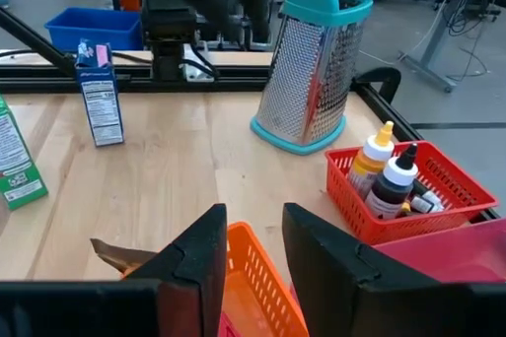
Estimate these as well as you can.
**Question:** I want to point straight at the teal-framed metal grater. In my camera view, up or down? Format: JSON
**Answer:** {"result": "up"}

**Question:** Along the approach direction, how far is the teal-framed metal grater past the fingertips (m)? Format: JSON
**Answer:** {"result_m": 0.32}

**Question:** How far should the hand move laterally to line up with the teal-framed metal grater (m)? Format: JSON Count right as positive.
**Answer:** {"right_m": 0.10}

